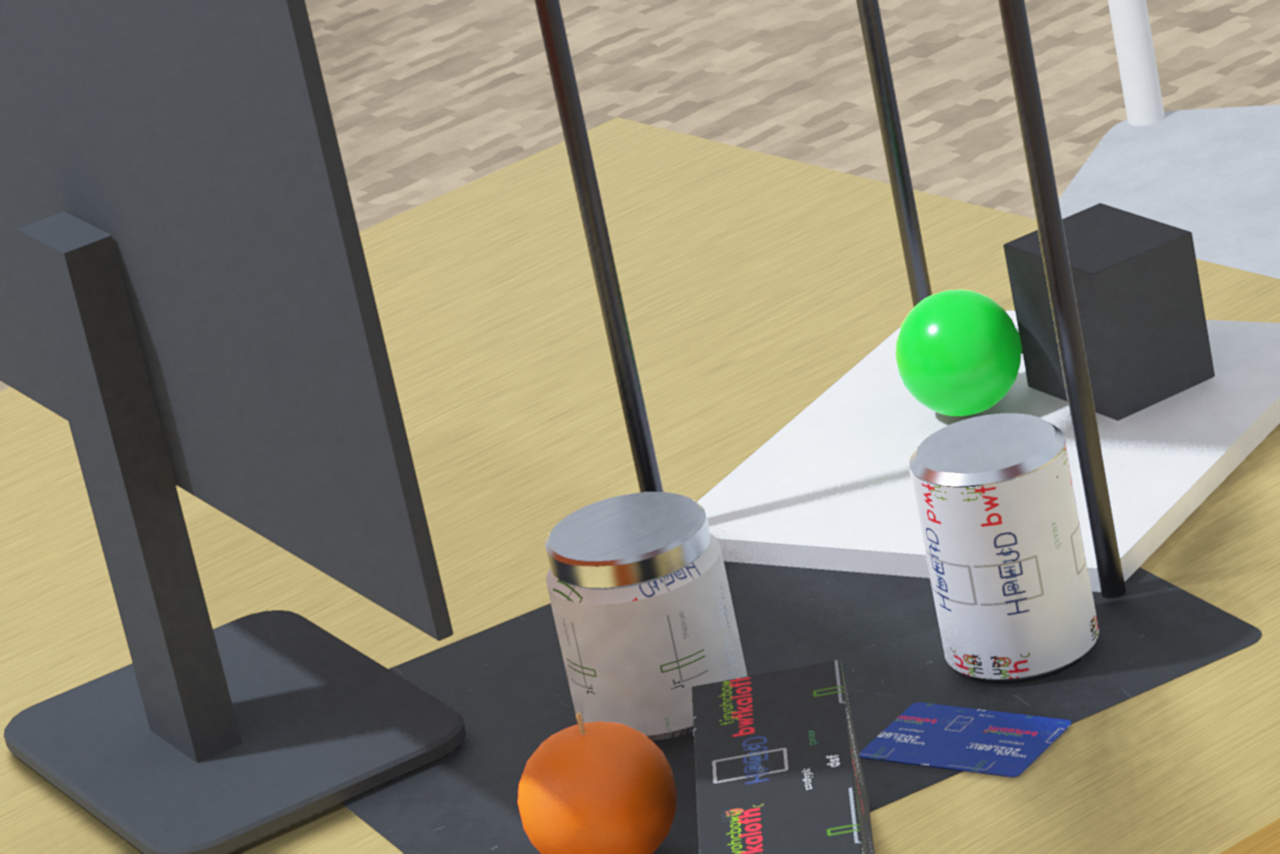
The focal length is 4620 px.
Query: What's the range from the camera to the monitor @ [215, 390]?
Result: 2.11 m
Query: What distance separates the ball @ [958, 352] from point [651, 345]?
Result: 0.30 m
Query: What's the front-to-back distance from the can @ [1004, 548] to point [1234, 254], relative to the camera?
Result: 1.10 m
